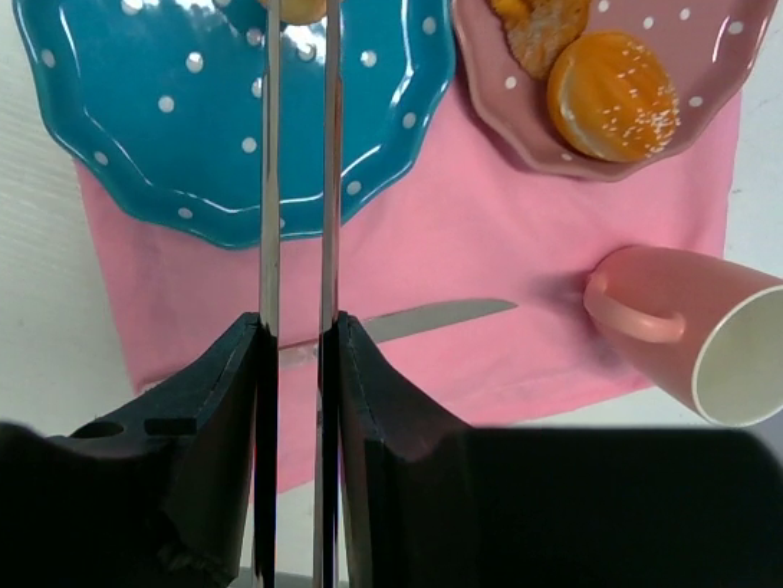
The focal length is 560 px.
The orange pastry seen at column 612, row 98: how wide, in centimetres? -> The orange pastry seen at column 612, row 98 has a width of 6.2 centimetres.
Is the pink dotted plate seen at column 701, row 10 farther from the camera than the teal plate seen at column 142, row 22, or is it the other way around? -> Of the pink dotted plate seen at column 701, row 10 and the teal plate seen at column 142, row 22, the more remote from the camera is the pink dotted plate.
